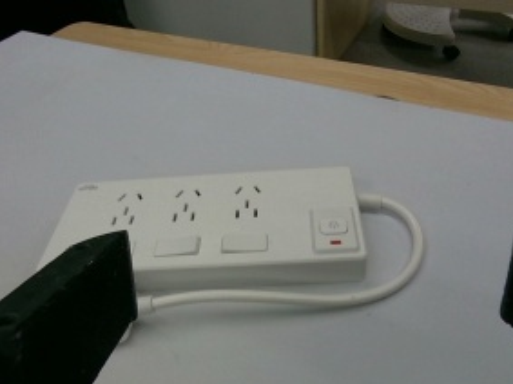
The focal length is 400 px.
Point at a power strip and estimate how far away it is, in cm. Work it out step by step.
Location: (254, 229)
Edges: (50, 242), (359, 222)
Size in the image = √((359 − 50)² + (242 − 222)²) = 310 px
True size ≈ 20.9 cm
Depth = focal length × true size / size in the image = 400 × 20.9 / 310 = 27.0 cm
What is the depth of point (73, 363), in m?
0.069
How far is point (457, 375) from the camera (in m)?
0.211
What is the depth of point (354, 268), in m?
0.246
